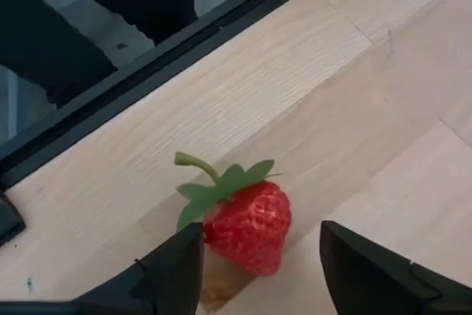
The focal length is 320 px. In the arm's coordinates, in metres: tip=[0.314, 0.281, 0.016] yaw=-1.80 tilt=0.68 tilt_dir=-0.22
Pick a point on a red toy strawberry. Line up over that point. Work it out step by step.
Red toy strawberry: pixel (248, 227)
Where the gripper would land: (261, 234)
Gap right in the image ≈ -0.005 m
Gap up in the image ≈ 0.002 m
Image right, in the arm's axes = (cos(yaw), sin(yaw)) = (cos(-1.80), sin(-1.80)) = (-0.227, -0.974)
Image up, in the arm's axes = (-sin(yaw), cos(yaw)) = (0.974, -0.227)
Move = gap right × image right + gap up × image up = -0.005 × (-0.227, -0.974) + 0.002 × (0.974, -0.227) = (0.003, 0.004) m
New position = tip + move = (0.314, 0.281) + (0.003, 0.004) = (0.317, 0.285) m
Length of the move = √(0.003² + 0.004²) = 0.005 m
Lined up already (within 0.02 m)? 0.005 < 0.02, so yes
